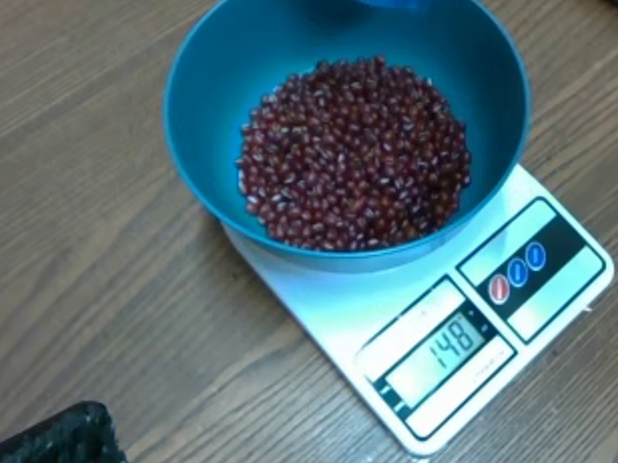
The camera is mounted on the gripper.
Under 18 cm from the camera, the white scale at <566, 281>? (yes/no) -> no
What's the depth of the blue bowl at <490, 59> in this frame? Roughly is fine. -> approximately 32 cm
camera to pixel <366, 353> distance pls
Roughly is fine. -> approximately 33 cm
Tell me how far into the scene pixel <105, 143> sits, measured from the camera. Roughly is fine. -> approximately 43 cm
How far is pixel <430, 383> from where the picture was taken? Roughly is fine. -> approximately 32 cm
